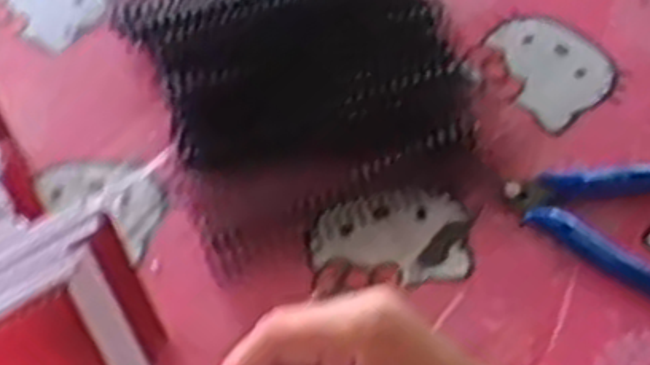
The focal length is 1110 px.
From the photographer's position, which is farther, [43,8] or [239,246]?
[43,8]

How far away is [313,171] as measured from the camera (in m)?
0.579

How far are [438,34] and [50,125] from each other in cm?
22.4

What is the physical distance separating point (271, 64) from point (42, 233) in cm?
16.9

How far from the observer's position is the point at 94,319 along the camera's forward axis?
1.604 ft

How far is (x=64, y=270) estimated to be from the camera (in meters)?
0.476

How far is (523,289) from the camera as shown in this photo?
0.543 m

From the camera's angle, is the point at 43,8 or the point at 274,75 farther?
the point at 43,8

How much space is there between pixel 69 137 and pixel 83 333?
0.163m

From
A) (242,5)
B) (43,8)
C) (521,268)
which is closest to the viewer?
(521,268)

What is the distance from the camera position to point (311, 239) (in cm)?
56.3

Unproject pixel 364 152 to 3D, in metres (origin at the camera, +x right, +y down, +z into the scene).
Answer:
(0.020, -0.016, 0.579)

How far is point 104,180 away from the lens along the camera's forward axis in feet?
1.957

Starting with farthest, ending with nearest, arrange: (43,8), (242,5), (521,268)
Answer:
1. (43,8)
2. (242,5)
3. (521,268)

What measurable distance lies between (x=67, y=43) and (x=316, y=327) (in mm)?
308

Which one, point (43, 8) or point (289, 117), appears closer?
point (289, 117)

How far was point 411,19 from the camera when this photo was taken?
23.77 inches

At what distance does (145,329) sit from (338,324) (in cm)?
14.3

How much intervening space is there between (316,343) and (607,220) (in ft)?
0.694

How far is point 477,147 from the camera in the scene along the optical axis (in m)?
0.584

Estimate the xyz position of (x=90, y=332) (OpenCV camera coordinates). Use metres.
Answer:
(-0.104, 0.066, 0.490)

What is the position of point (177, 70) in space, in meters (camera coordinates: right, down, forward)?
(-0.079, -0.059, 0.596)

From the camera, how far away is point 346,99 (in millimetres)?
589
